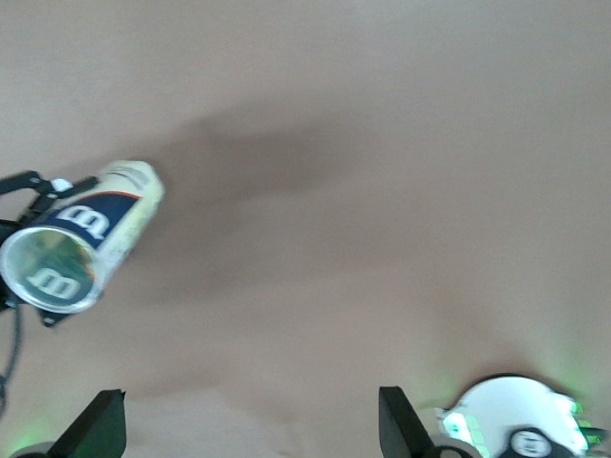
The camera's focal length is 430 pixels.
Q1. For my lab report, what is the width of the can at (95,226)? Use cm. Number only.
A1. 8.0

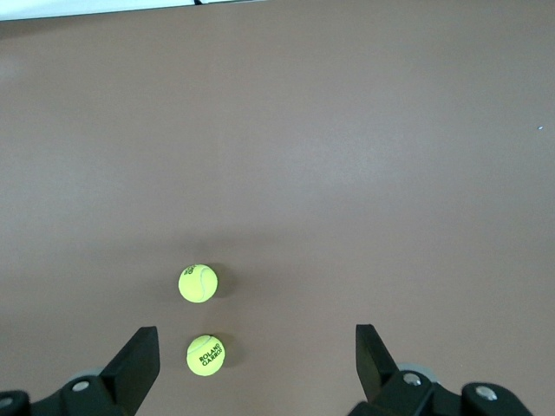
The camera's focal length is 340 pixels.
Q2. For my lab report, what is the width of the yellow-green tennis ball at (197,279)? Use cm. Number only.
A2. 6.5

